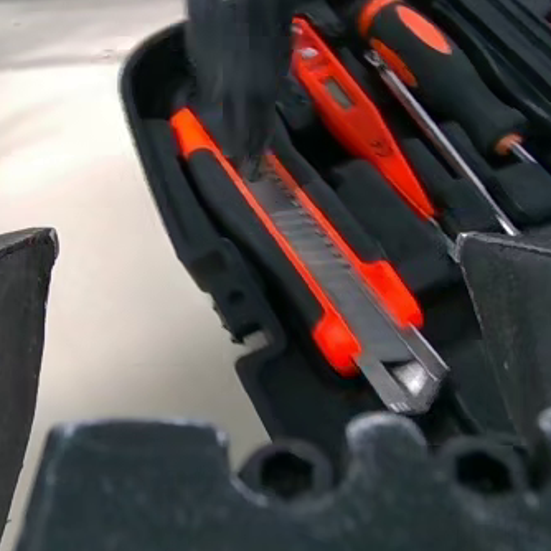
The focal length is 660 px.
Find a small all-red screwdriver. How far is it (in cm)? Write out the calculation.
Location: (360, 119)
Edge pixels: (335, 139), (376, 109)
Size in the image = sqrt((376 - 335)^2 + (139 - 109)^2) = 51 px
Real size ≈ 1.9 cm
Depth = focal length * real size / size in the image = 660 * 1.9 / 51 = 24.6 cm
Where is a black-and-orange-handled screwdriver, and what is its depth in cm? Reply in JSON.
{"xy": [437, 73], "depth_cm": 23.7}
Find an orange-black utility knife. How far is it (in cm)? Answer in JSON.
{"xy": [304, 253], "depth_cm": 19.8}
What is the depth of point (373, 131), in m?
0.23
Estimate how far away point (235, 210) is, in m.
0.21
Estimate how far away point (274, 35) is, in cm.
18.7
